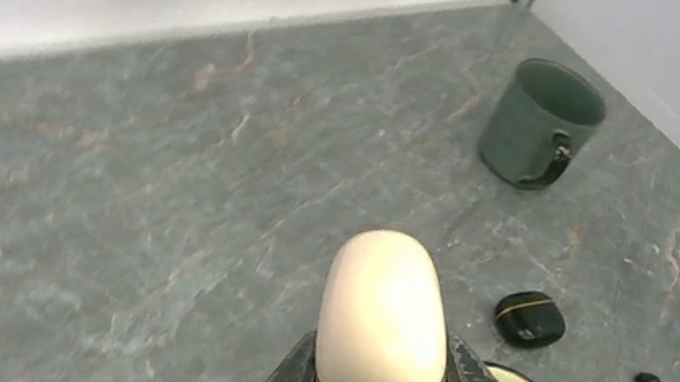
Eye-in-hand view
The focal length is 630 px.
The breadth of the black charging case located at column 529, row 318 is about 53 millimeters.
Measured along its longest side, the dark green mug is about 118 millimeters.
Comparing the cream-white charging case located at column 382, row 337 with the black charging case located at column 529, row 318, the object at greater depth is the black charging case.
